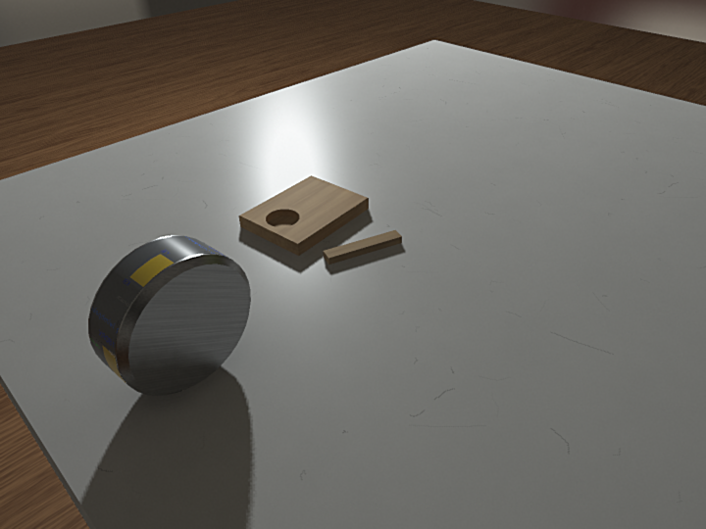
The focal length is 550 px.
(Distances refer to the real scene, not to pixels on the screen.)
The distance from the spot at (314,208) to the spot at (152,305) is 21.0 centimeters.
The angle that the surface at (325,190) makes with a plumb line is 90 degrees.
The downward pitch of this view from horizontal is 37 degrees.
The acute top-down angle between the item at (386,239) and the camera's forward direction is 64 degrees.
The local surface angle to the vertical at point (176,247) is 76 degrees.
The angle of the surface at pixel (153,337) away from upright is 0 degrees.
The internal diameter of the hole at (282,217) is 2.8 centimeters.
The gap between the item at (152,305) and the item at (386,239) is 9.2 centimeters.
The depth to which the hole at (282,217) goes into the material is 0.7 centimeters.
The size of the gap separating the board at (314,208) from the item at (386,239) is 1.6 centimeters.
